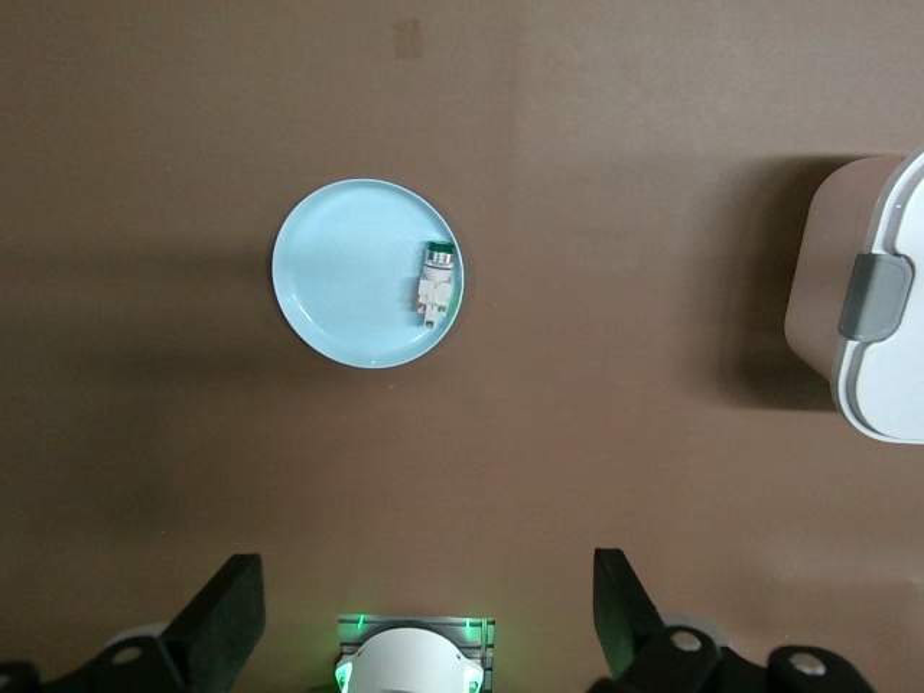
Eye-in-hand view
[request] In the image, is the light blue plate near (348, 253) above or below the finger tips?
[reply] above
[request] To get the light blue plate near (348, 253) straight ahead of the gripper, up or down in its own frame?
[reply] up
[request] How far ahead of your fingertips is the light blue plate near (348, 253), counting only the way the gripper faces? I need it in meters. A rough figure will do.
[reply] about 0.39 meters
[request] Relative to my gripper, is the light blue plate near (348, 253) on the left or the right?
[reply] left
